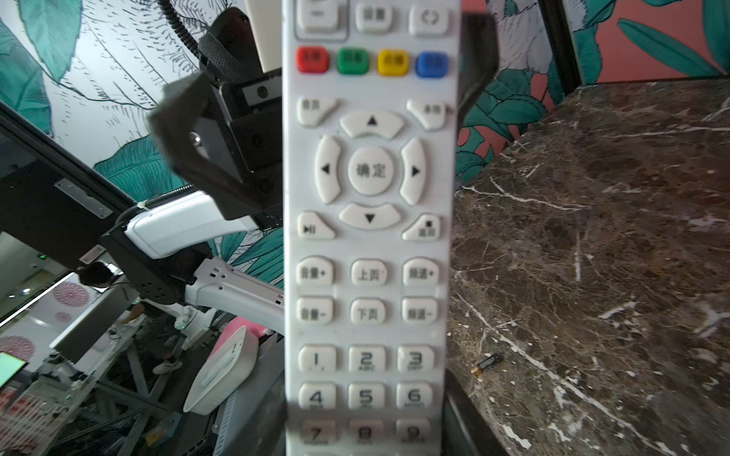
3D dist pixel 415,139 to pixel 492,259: 46.8 cm
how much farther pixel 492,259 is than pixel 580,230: 7.0 cm
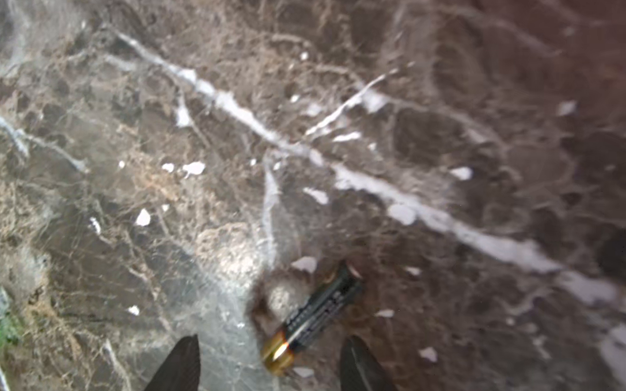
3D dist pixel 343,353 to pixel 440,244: 4.3 cm
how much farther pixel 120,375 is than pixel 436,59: 2.7 cm
